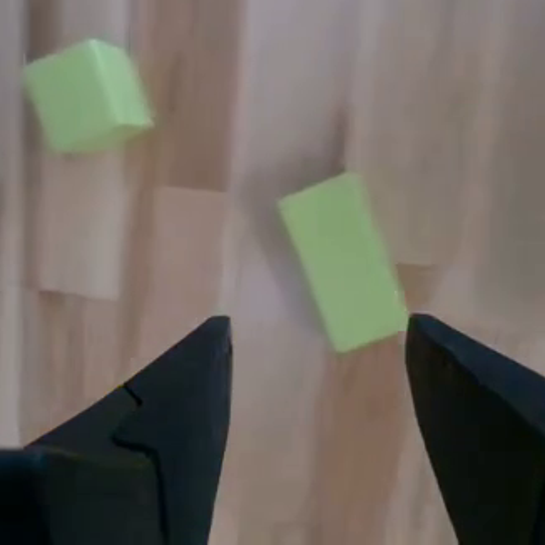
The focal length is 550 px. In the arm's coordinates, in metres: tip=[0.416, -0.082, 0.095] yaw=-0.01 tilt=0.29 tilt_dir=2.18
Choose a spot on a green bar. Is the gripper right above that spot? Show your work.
Green bar: at (343, 261)
Spot straight below the gripper: (346, 268)
Gap right in the picture ≈ -0.001 m
Gap up in the picture ≈ 0.003 m
Picture right, in the arm's axes = (cos(yaw), sin(yaw)) = (cos(-0.01), sin(-0.01)) = (1.000, -0.010)
Picture up, in the arm's axes = (-sin(yaw), cos(yaw)) = (0.010, 1.000)
Move = gap right * picture right + gap up * picture up = -0.001 * (1.000, -0.010) + 0.003 * (0.010, 1.000) = (-0.001, 0.003) m
Goal = tip + move = (0.416, -0.082) + (-0.001, 0.003) = (0.415, -0.079) m
Distance to move = sqrt((-0.001)^2 + 0.003^2) = 0.003 m
Lined up (within 0.02 m)? 0.003 < 0.02, so yes
